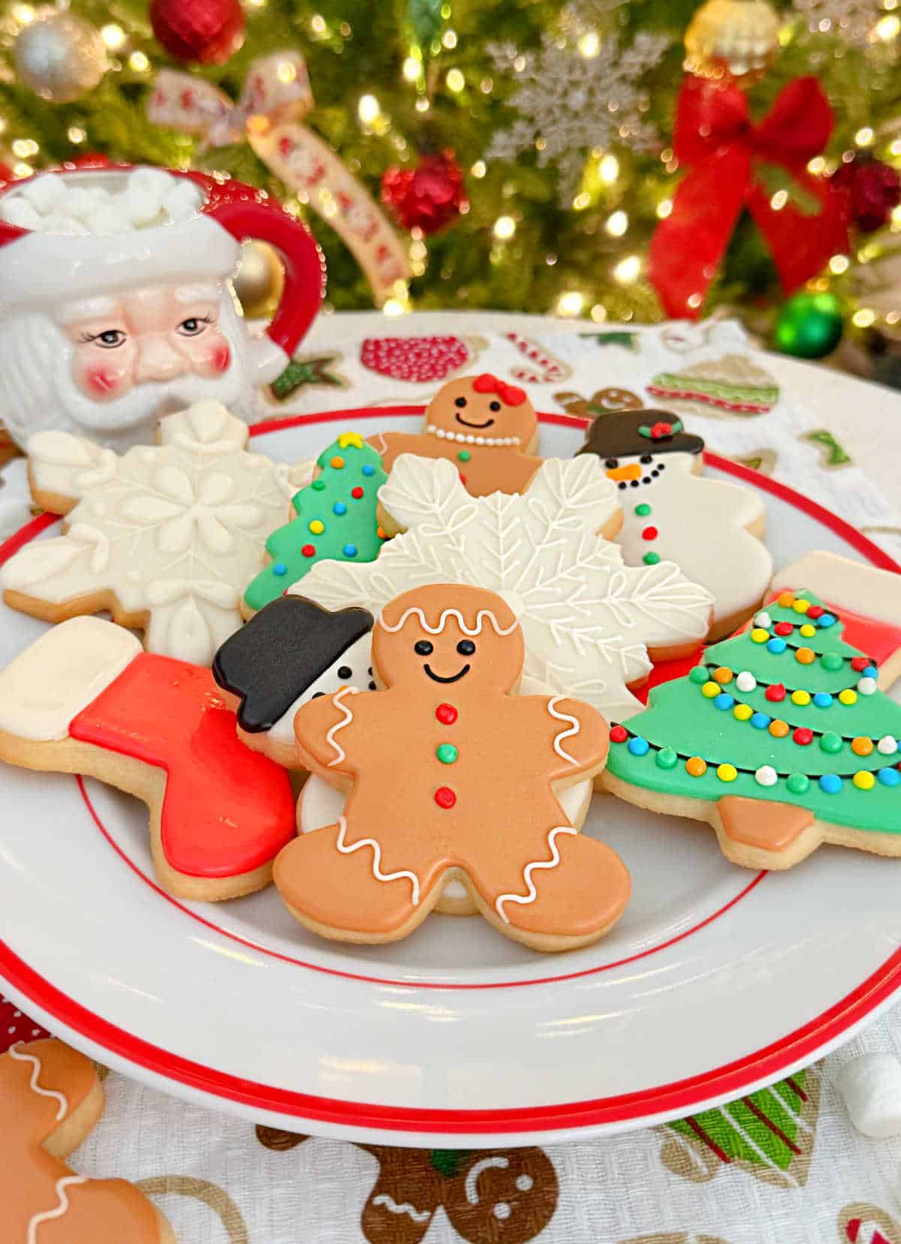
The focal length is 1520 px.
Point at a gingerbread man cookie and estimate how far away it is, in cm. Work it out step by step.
Pixel: (450, 787)
Edges: (414, 591), (498, 929)
Size in the image = √((498 - 414)² + (929 - 591)²) = 348 px
True size ≈ 8.1 cm
Depth = focal length · true size / size in the image = 1520 · 8.1 / 348 = 35.4 cm
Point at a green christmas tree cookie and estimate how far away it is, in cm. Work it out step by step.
Pixel: (325, 520)
Edges: (249, 616), (376, 453)
Size in the image = √((376 - 249)² + (616 - 453)²) = 207 px
True size ≈ 5.8 cm
Depth = focal length · true size / size in the image = 1520 · 5.8 / 207 = 42.6 cm
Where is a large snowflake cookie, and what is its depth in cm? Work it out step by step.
Pixel: (531, 573)
Edges: (382, 503), (703, 634)
Size in the image = √((703 - 382)² + (634 - 503)²) = 347 px
True size ≈ 9.2 cm
Depth = focal length · true size / size in the image = 1520 · 9.2 / 347 = 40.3 cm
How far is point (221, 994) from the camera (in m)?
0.33
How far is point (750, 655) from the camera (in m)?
0.39
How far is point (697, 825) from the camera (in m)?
0.37
